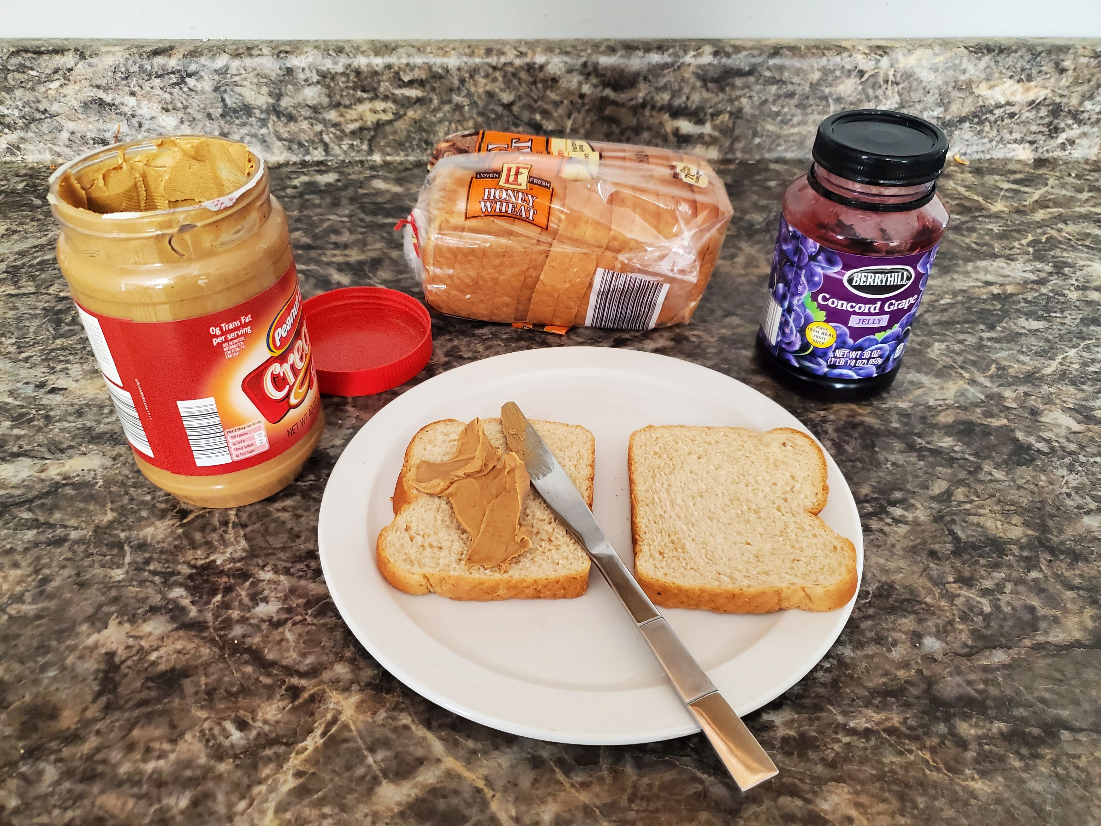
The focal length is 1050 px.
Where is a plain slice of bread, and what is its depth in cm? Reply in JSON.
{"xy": [736, 520], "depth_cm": 51.8}
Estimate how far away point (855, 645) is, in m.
0.476
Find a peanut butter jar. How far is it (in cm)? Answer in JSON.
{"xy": [191, 314], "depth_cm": 45.5}
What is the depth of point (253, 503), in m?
0.539
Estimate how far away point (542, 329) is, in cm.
67.4
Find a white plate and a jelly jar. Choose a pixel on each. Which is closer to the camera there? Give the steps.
White plate: at (590, 629), depth ≈ 47.8 cm
Jelly jar: at (853, 254), depth ≈ 53.8 cm
Depths: 47.8 < 53.8
Closer: white plate
